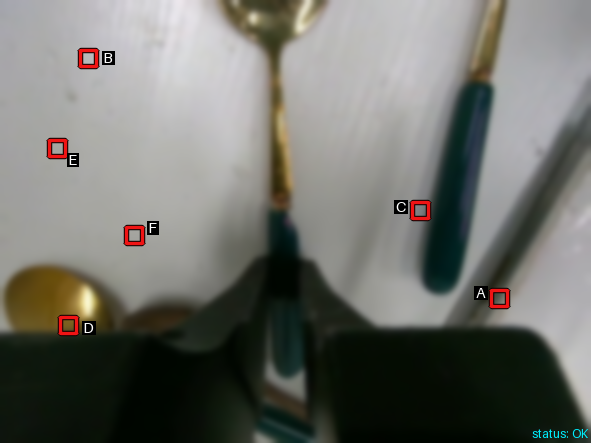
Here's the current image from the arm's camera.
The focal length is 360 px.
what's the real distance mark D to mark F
4.7 cm
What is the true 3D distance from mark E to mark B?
3.2 cm
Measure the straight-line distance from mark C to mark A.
6.7 cm
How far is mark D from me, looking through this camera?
14.2 cm
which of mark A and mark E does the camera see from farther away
mark A
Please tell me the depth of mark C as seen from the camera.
14.9 cm
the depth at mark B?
11.1 cm
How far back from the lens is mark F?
13.7 cm
